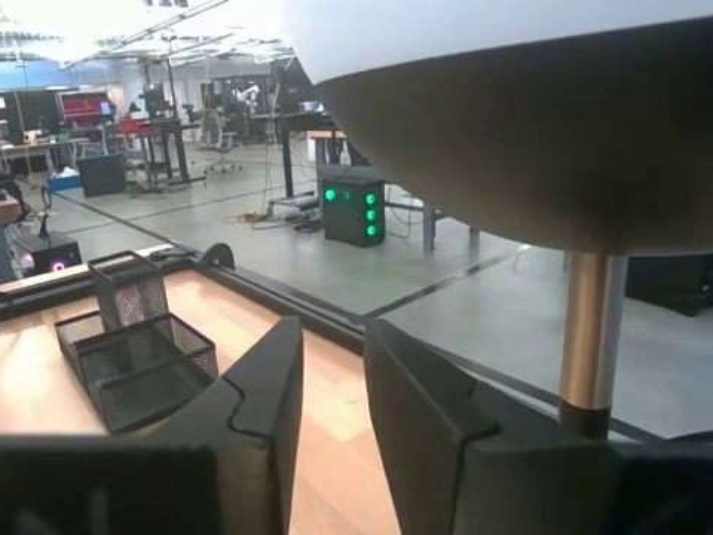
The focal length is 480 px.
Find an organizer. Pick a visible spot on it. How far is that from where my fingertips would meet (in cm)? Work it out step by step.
Where the fingertips would meet: pixel (334, 349), depth ≈ 10.9 cm
Organizer: pixel (127, 274), depth ≈ 49.6 cm
Forward = object depth − fingertip depth = 49.6 − 10.9 = 38.7 cm
Right of the fingertips ≈ -17.6 cm
Down from the fingertips ≈ -1.1 cm
Distance = √(forward² + right² + down²) = √(38.7² + (-17.6)² + (-1.1)²) = 42.5 cm
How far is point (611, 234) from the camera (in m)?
0.102
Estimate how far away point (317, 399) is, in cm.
42.3
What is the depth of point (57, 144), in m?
4.564
